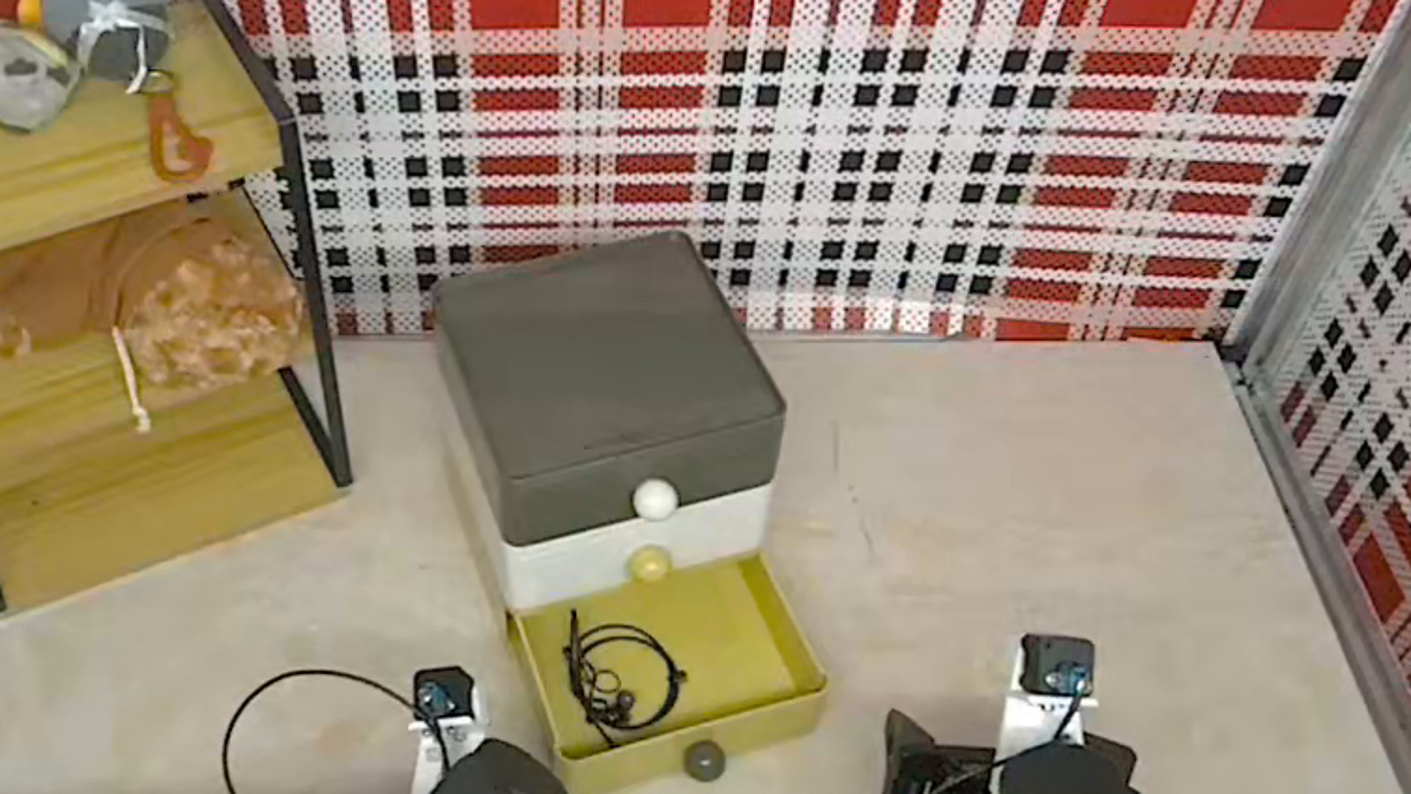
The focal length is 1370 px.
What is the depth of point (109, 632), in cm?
105.4
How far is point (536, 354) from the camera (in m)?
0.940
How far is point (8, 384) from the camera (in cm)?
97.8
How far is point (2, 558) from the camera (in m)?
1.078
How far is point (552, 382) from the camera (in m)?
0.923
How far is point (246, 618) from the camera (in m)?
1.065
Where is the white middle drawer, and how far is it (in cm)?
(577, 555), 92.9 cm
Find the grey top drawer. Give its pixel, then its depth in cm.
(603, 379), 92.6 cm
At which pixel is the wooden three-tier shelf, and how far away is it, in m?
(81, 263), 0.913 m
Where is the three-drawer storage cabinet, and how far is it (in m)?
(622, 431), 0.894 m
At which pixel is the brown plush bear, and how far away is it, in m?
(206, 291), 0.904 m
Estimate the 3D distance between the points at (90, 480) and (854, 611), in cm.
63.0
